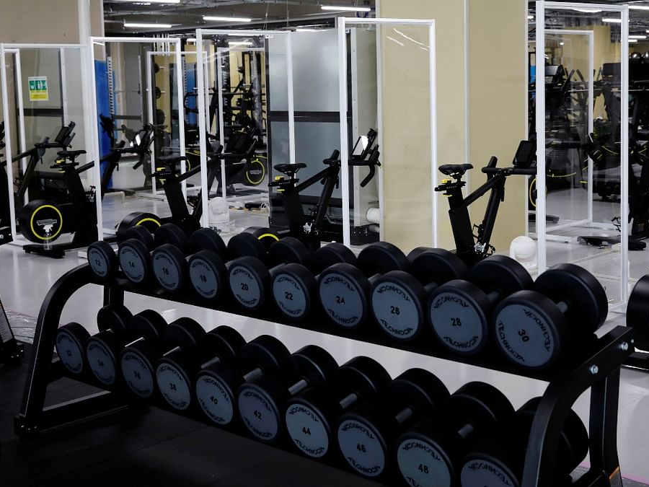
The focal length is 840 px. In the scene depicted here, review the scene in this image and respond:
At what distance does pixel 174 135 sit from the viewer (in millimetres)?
8460

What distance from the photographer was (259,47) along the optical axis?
8.01 metres

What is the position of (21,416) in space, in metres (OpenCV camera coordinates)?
(-1.23, 0.70, 3.43)

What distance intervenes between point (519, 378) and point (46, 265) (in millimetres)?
4340

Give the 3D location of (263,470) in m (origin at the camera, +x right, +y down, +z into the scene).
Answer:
(-0.22, 0.83, 3.08)

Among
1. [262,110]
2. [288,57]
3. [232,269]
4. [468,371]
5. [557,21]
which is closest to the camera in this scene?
[232,269]

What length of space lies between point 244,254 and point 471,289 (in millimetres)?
1088

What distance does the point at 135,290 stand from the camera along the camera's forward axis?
3216 millimetres

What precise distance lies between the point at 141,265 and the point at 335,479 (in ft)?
3.45

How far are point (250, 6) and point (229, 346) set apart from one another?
20.6ft

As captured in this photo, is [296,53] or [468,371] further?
[296,53]

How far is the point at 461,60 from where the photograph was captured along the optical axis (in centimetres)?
635

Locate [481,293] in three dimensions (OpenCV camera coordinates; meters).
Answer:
(0.41, 0.13, 2.20)

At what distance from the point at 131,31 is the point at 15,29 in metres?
4.22

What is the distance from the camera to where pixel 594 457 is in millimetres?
2290

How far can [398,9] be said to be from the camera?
661cm

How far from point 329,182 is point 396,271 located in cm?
414

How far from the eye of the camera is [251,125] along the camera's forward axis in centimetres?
948

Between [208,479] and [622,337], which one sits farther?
[208,479]

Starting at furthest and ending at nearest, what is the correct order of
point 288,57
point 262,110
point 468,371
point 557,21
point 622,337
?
point 262,110 > point 288,57 > point 557,21 > point 468,371 > point 622,337

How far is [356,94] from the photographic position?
21.4 ft

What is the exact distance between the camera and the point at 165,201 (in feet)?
29.2
